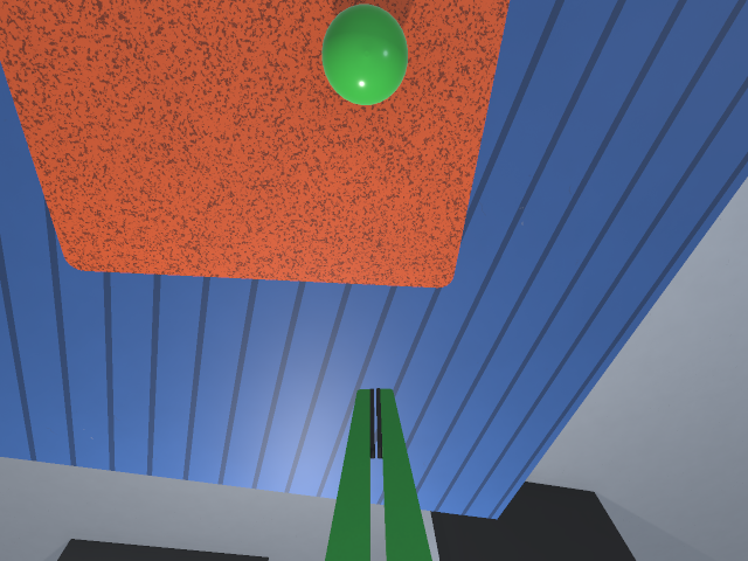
The remaining forward travel before the fingers are even with the ball is eight centimetres.
Along the gripper's pointing direction, the point at <656, 101> lies ahead of the fingertips by thirteen centimetres.
The remaining forward travel before the fingers are even with the point at <703, 56> is thirteen centimetres.
Taken left-right from the claw, the point at <656, 101> is located seventeen centimetres to the right.
With the gripper as reference, the point at <703, 56> sits to the right.
